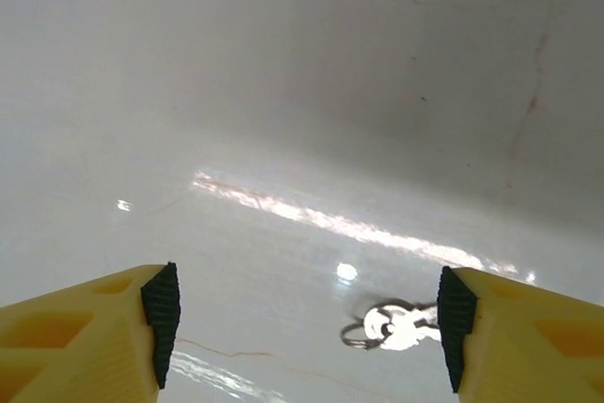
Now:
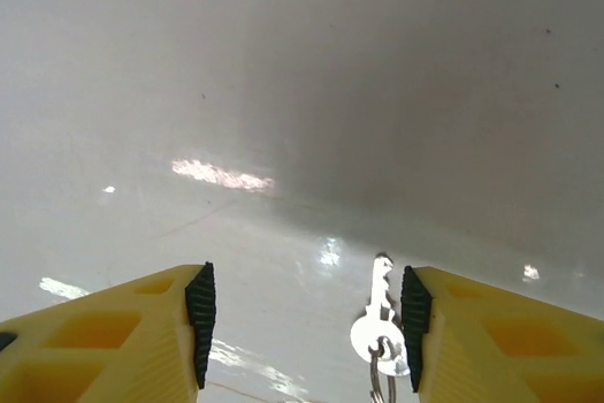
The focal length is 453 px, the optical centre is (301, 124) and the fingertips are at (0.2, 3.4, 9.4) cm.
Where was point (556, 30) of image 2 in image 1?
[418, 58]
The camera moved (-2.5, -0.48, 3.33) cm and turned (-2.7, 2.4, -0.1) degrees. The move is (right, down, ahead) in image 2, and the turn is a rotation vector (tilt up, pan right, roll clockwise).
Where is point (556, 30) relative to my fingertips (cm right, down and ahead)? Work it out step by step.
In image 1: (418, 58)
Lens distortion: small
Corrected for the turn = (418, 58) rotated by (2.7, -2.4, 0.1) degrees = (399, 37)
Shift in x = 399 - 556 = -157 px
Pixels from centre = 399 - 301 = 98 px
Depth = (focal length * move right - pixels from centre * move ahead) / shift = (453 * (-2.5) - 98 * 3.33) / (-157) = (-1132.5 - 326.34) / (-157) = -1458.84 / (-157) = 9.3 cm
Right of the camera = (x - centre x) * depth / focal length = (556 - 301) * 9.3 / 453 = 5.2 cm
Down from the camera = (y - centre y) * depth / focal length = (30 - 124) * 9.3 / 453 = -1.9 cm
Offset = (right, down, depth) - fingertips = (5.2, -1.9, 9.3) - (0.2, 3.4, 9.4) = (5.0, -5.3, -0.1) cm
Between the fingers? no
